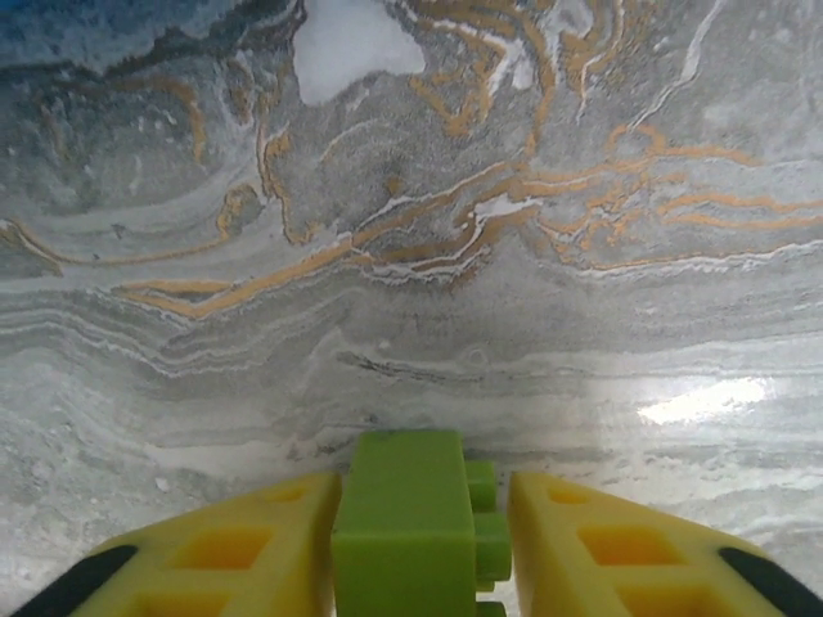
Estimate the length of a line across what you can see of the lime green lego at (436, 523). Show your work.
True size ≈ 2.5 cm
Edge pixels: (334, 523), (506, 523)
Apparent size = 506 - 334 = 172 px
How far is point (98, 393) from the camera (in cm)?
9.6
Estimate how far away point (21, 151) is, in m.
0.087
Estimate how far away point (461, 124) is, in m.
0.085
